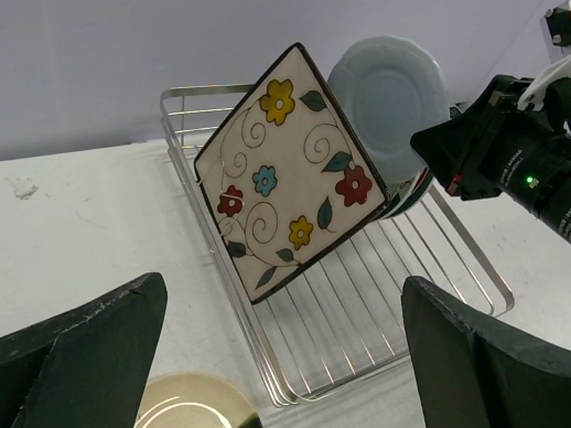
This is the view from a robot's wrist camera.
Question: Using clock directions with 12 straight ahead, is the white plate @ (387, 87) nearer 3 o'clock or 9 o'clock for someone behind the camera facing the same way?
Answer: 3 o'clock.

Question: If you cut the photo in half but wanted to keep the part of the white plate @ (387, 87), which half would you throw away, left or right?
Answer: Left.

